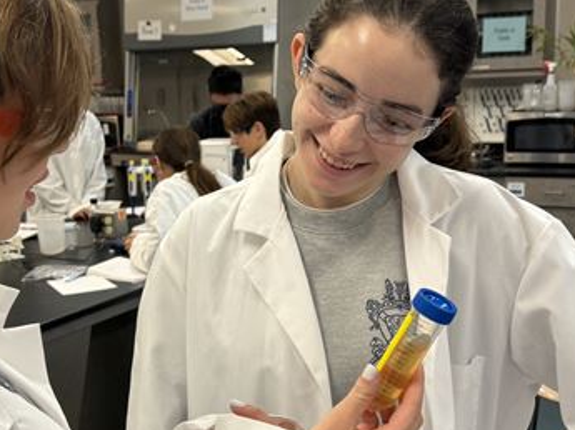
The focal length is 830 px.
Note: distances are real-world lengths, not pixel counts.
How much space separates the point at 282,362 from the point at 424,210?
286 millimetres

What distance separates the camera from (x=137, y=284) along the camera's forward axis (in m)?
2.82

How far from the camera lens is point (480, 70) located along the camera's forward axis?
533 centimetres

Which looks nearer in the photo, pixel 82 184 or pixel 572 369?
pixel 572 369

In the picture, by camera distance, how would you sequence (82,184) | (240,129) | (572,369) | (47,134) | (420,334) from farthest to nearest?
(82,184) > (240,129) > (572,369) > (420,334) > (47,134)

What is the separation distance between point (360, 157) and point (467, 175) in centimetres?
22

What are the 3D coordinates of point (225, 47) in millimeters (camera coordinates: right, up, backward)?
(-434, 1159, -5828)

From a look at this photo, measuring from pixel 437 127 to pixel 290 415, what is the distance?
466 mm

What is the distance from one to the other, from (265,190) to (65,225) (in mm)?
2400

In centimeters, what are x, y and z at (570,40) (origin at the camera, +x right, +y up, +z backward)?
(173, 106, -527)

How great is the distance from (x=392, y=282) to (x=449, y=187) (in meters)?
0.16

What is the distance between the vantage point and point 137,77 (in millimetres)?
6414

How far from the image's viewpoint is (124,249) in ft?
11.0

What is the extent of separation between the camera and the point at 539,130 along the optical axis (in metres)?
4.80

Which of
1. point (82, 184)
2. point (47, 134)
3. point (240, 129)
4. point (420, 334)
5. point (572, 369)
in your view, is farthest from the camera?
point (82, 184)

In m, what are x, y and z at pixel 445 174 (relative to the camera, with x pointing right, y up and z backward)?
(0.22, 0.06, -1.20)

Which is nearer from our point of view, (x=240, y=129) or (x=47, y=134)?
(x=47, y=134)

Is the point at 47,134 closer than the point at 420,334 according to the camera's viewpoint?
Yes

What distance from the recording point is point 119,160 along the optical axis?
6.13m

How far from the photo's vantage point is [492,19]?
5.21m

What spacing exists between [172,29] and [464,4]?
5108mm

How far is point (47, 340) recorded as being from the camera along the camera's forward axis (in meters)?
2.43

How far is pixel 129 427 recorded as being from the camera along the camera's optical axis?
1241 millimetres
